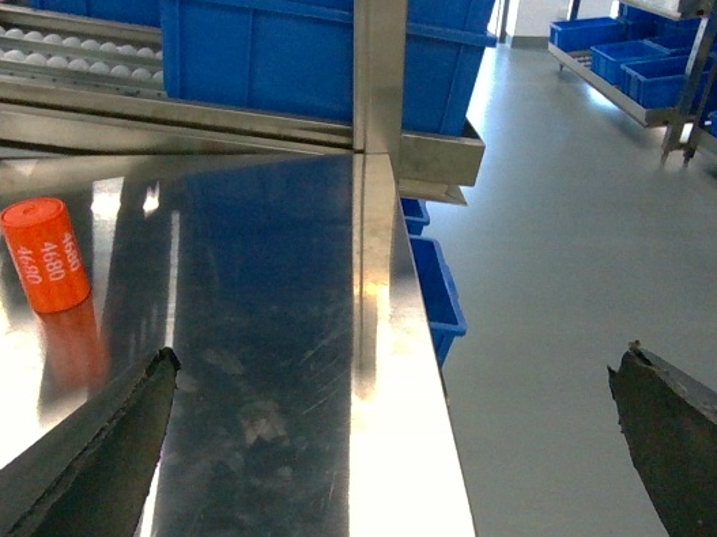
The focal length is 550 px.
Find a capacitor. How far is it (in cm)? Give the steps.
Location: (44, 254)
Opposite edges: (27, 200), (67, 308)
Size in the image = sqrt((67 - 27)**2 + (308 - 200)**2) = 115 px
Real size ~ 9.2 cm
Depth = focal length * real size / size in the image = 550 * 9.2 / 115 = 44.0 cm
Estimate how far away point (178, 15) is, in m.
0.75
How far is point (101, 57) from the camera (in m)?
1.04
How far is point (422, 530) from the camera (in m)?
0.28
